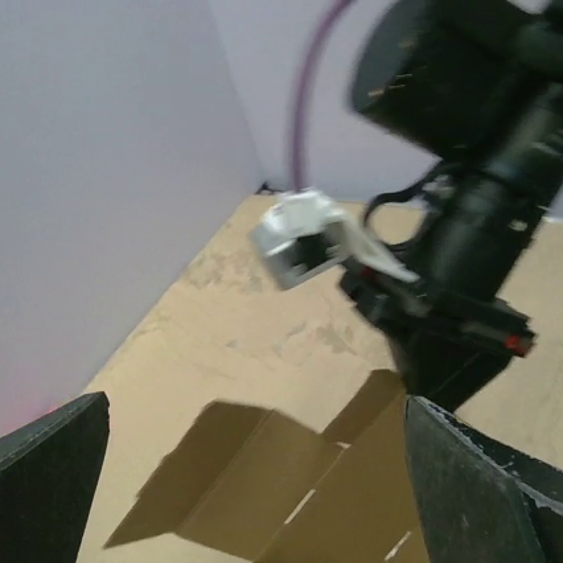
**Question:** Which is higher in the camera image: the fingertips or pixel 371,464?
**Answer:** the fingertips

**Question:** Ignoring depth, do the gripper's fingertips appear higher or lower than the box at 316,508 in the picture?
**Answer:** higher

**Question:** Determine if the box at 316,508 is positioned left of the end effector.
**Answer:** no

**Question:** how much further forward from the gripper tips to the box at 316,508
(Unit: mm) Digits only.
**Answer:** 51

